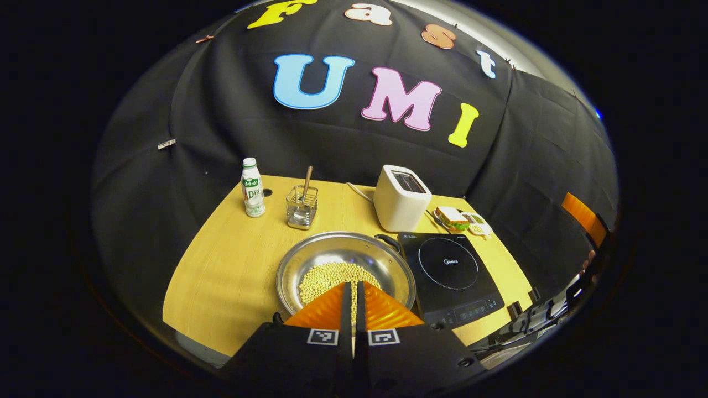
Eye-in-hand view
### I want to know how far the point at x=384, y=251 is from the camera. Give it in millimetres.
386 millimetres.

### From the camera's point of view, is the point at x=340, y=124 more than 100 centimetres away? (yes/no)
No.

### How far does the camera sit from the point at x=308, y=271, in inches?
14.3 inches.

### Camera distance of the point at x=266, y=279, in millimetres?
331 millimetres.

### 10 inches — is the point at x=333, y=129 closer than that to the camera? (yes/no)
No.

